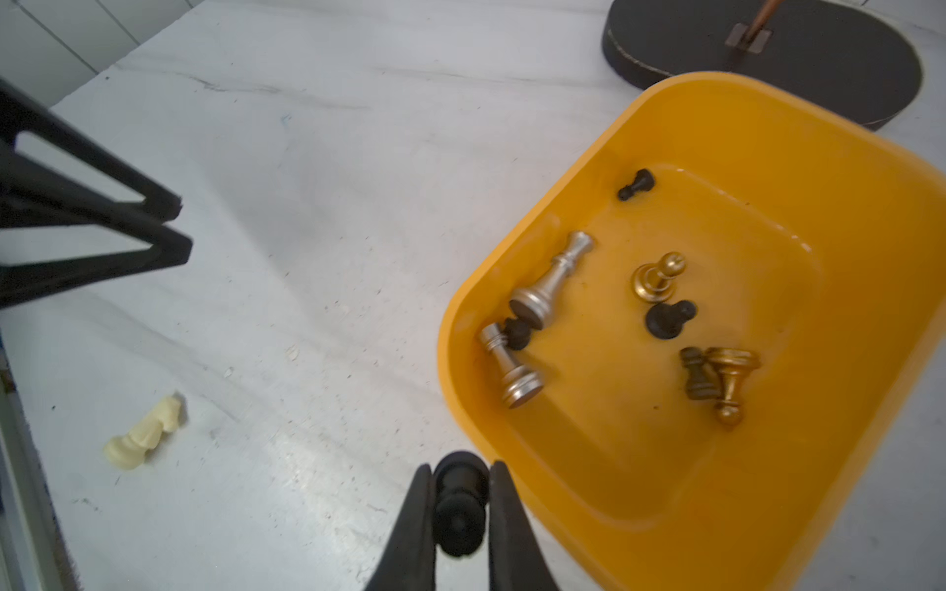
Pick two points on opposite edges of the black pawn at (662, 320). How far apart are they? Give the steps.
True size ≈ 2.7 cm
Edges: (645, 323), (693, 317)
Size in pixels = √((693 - 645)² + (323 - 317)²) = 48 px
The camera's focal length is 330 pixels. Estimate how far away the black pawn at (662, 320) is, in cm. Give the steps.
Depth = focal length · true size / size in pixels = 330 · 2.7 / 48 = 18.6 cm
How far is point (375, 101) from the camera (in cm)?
31.1
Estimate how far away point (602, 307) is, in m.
0.218
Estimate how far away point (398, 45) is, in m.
0.334
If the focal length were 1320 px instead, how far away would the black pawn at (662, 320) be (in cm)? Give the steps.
Depth = focal length · true size / size in pixels = 1320 · 2.7 / 48 = 74.3 cm
